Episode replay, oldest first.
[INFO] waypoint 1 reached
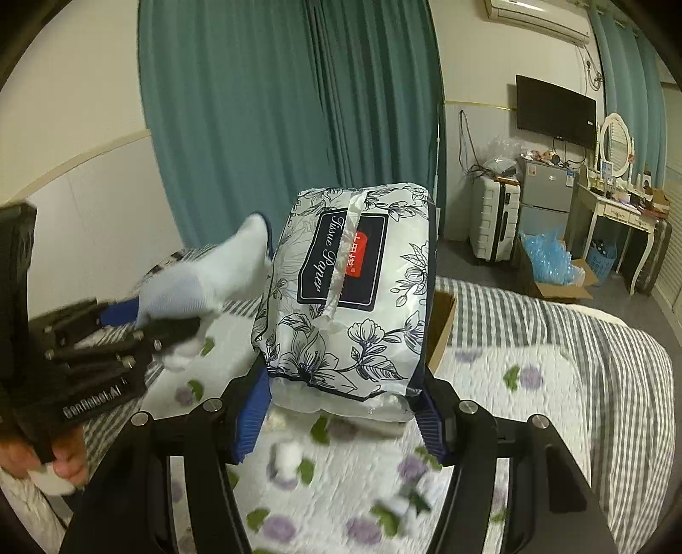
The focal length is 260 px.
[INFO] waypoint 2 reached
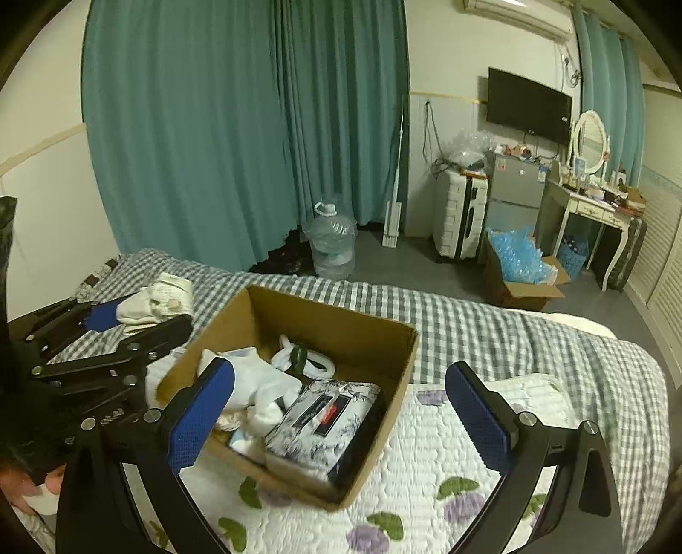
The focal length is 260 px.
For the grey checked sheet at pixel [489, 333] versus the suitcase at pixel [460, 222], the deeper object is the suitcase.
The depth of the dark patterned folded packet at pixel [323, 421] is 212mm.
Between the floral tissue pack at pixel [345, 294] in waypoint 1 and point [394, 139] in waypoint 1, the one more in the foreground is the floral tissue pack at pixel [345, 294] in waypoint 1.
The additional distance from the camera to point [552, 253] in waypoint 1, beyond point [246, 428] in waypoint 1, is 1051mm.
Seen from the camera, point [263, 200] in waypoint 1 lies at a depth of 1320mm.
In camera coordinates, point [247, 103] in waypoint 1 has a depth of 1026mm.
